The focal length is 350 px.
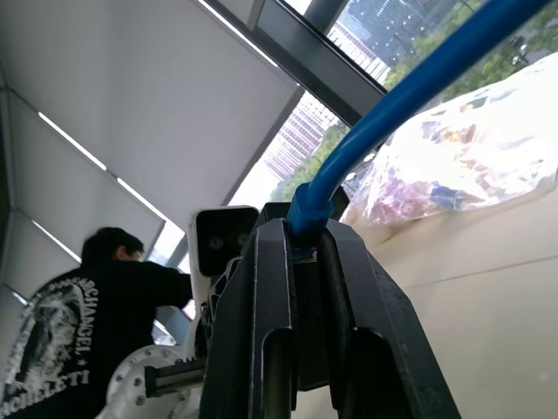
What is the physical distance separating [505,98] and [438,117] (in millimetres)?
97

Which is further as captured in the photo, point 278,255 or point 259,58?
point 259,58

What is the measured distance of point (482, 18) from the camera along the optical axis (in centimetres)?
5.2

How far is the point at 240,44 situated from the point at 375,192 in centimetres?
118.7

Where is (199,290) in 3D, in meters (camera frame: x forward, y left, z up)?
(0.211, 0.046, -0.050)

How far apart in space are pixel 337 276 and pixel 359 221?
476 millimetres

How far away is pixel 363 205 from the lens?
1.728 feet

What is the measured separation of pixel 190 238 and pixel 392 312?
179 millimetres

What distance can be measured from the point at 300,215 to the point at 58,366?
3.295 ft

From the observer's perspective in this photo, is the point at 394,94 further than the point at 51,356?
No

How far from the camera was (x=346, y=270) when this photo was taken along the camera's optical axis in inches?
2.72

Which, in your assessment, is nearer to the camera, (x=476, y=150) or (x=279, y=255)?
(x=279, y=255)

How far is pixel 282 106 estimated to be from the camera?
1.529 metres

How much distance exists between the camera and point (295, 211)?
3.25 inches

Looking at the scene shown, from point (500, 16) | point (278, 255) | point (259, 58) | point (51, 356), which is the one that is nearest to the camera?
point (500, 16)

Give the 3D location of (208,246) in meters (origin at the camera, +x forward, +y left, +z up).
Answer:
(0.218, 0.041, -0.024)

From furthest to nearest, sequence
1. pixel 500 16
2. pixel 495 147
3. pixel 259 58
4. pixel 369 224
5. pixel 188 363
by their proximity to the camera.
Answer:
pixel 259 58 → pixel 369 224 → pixel 495 147 → pixel 188 363 → pixel 500 16

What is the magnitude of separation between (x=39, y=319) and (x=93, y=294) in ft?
0.502

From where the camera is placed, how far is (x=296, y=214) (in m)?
0.081

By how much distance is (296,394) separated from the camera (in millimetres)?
61

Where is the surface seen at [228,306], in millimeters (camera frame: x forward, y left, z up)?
(65, 9, -19)

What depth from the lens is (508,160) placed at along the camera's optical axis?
0.347 m

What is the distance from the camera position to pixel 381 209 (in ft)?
1.623
